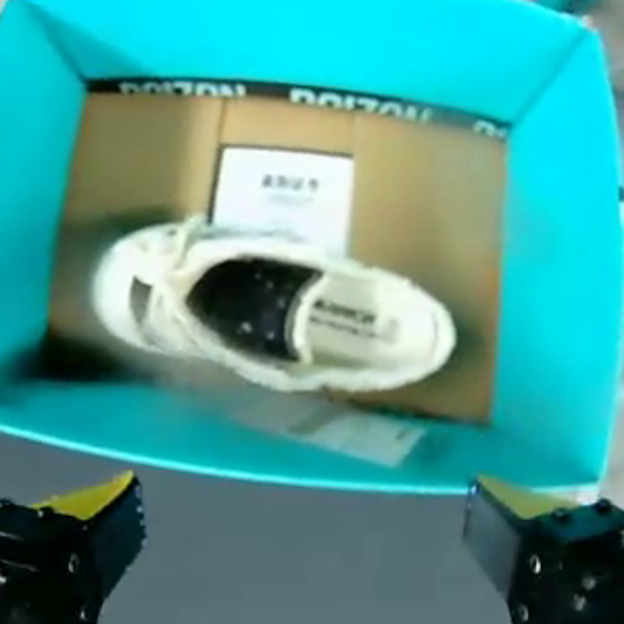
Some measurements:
The Euclidean distance from the shoe seen at column 295, row 316 to the teal cardboard shoebox seen at column 424, row 42 measures 211 millimeters.
To fit around the shoe seen at column 295, row 316, the fingers should spread 83 millimeters.
Seen from the camera, the shoe seen at column 295, row 316 lies at a depth of 283 millimeters.
